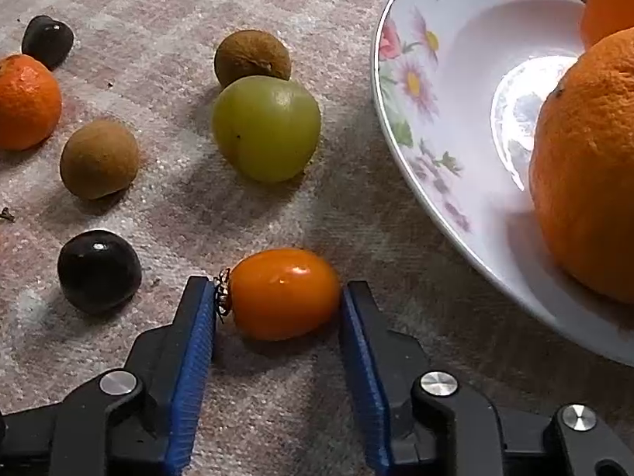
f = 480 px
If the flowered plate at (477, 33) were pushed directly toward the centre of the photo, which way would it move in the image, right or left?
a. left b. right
a
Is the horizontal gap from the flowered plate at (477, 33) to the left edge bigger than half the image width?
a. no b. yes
b
